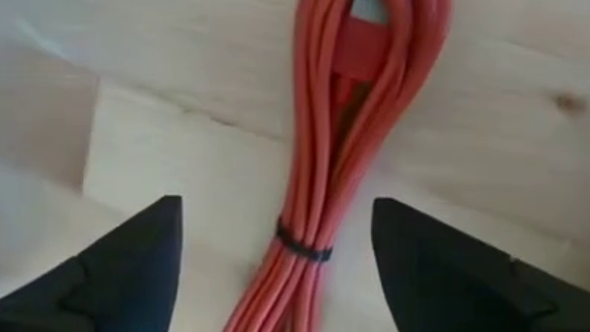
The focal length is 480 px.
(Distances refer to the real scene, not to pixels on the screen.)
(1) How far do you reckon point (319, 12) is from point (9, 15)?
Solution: It's about 10.4 cm.
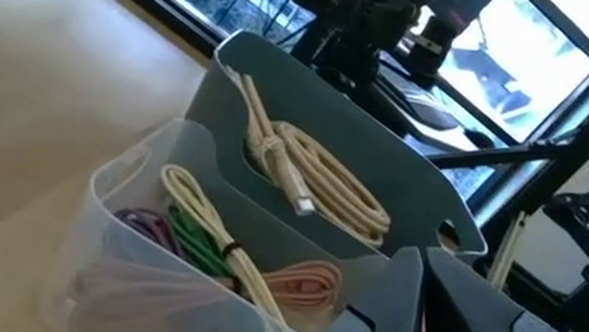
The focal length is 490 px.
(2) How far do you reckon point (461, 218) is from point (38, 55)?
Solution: It's about 40.6 cm.
